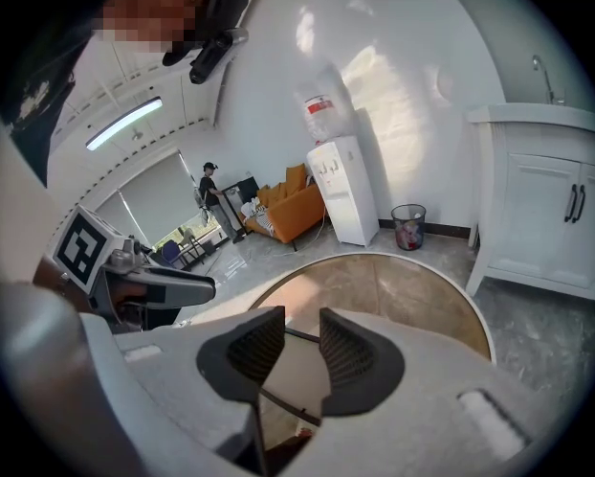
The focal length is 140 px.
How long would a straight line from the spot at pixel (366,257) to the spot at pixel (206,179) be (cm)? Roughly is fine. Somewhere around 325 cm.
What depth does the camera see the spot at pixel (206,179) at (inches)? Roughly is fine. The camera is 101 in from the spot at pixel (206,179).
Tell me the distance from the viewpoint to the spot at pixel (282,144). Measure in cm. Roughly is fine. Roughly 158 cm.
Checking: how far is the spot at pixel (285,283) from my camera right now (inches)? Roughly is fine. The depth is 19 in.
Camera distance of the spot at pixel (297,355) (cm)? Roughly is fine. It's roughly 26 cm from the lens.
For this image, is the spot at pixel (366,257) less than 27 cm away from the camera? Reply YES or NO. NO
